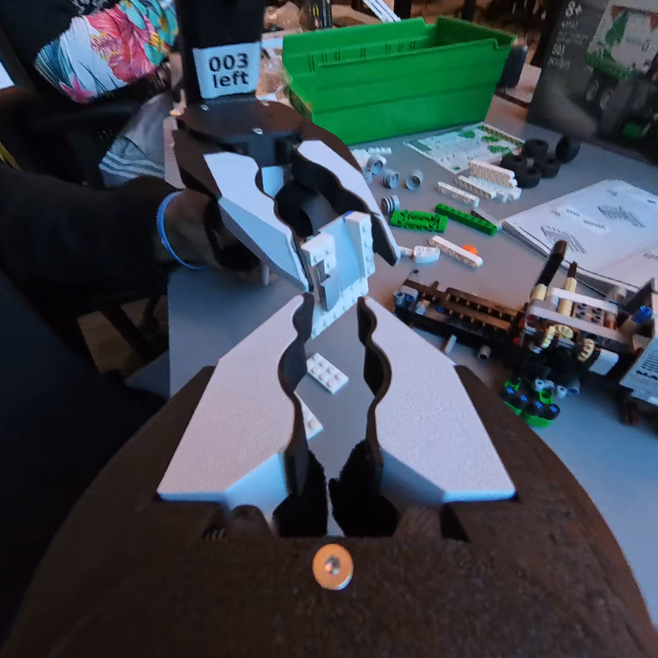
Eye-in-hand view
- the spot at [83, 506] range from camera: 6.2cm
- nearer of the spot at [71, 277] and the spot at [65, 108]: the spot at [71, 277]
- the spot at [252, 6] observed depth: 18.2cm
- point-to-point distance the spot at [83, 506]–the spot at [71, 277]: 35.9cm
- the spot at [60, 373] vs the spot at [206, 6] farther: the spot at [60, 373]
- the spot at [26, 249] depth from viewpoint: 32.0cm
